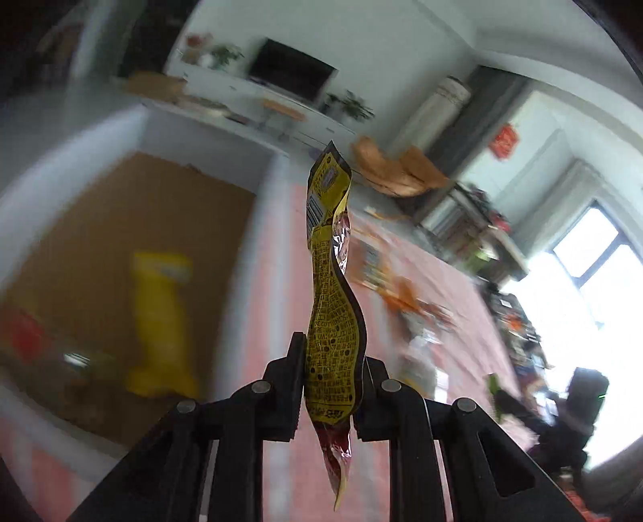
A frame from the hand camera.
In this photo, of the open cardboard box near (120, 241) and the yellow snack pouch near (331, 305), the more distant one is the open cardboard box.
